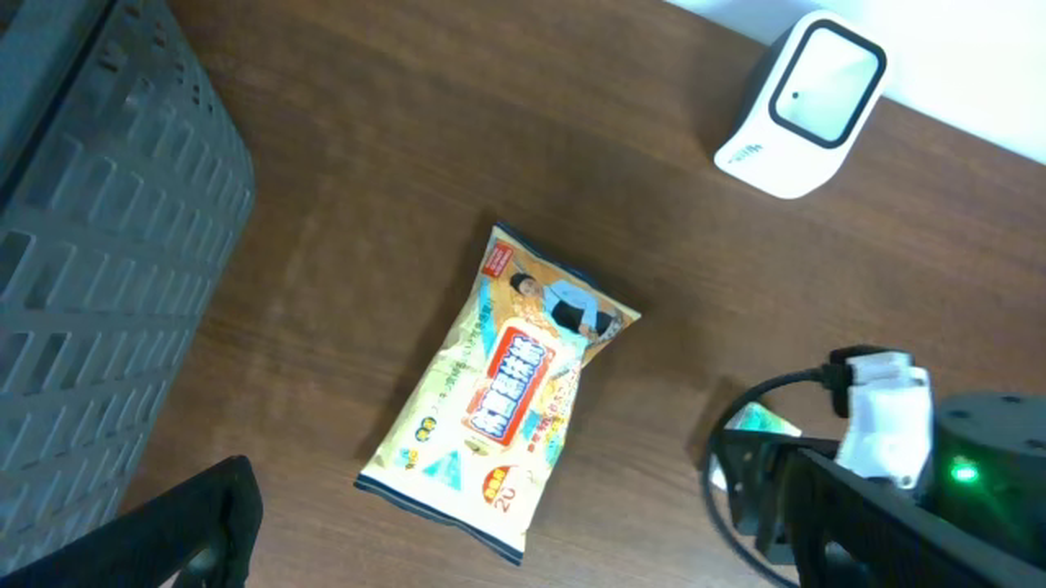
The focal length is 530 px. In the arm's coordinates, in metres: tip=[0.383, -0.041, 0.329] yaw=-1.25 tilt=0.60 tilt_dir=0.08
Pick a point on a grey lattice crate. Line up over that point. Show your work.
Grey lattice crate: pixel (128, 182)
Where the gripper would land: (455, 389)
Gap right in the image ≈ -0.150 m
Gap up in the image ≈ 0.097 m
Image right, in the arm's axes = (cos(yaw), sin(yaw)) = (cos(-1.25), sin(-1.25)) = (0.315, -0.949)
Image up, in the arm's axes = (-sin(yaw), cos(yaw)) = (0.949, 0.315)
Move = gap right × image right + gap up × image up = -0.150 × (0.315, -0.949) + 0.097 × (0.949, 0.315) = (0.045, 0.173) m
Goal = tip + move = (0.383, -0.041) + (0.045, 0.173) = (0.428, 0.132) m
Length of the move = √(0.045² + 0.173²) = 0.179 m
Already lined up (within 0.02 m)? 0.179 ≥ 0.02, so no
